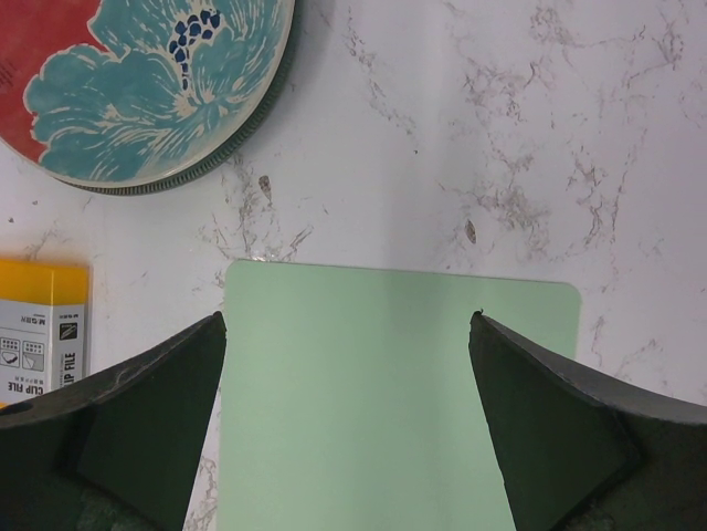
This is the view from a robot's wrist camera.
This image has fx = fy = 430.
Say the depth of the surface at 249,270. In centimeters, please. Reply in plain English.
Maybe 28 centimetres.

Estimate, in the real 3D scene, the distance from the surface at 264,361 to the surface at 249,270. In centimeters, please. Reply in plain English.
About 6 centimetres apart.

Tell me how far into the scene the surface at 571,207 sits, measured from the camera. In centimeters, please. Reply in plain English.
Estimated at 25 centimetres.

